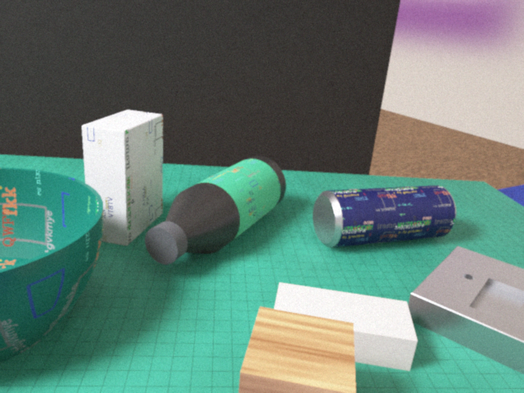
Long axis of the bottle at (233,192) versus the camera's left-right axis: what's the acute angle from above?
65 degrees
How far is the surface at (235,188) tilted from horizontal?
34 degrees
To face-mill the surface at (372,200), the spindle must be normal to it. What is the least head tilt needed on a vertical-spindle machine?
30 degrees
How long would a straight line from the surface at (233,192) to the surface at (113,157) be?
10.3 centimeters
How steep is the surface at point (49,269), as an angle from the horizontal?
87 degrees
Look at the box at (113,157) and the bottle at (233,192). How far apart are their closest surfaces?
3.2 centimeters
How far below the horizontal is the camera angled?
21 degrees
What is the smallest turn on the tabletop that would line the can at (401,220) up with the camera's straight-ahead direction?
69 degrees
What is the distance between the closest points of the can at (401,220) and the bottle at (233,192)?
4.1 centimeters
